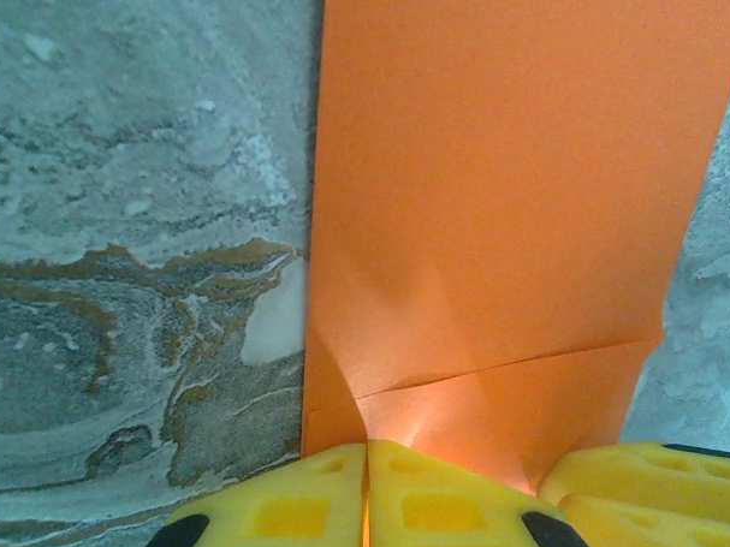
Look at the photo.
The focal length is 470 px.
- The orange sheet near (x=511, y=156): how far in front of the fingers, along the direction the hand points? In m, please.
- 0.015 m.
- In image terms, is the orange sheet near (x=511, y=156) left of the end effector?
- No.
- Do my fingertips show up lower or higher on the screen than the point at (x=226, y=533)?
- Higher.
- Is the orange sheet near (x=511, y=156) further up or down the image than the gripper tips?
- Up.
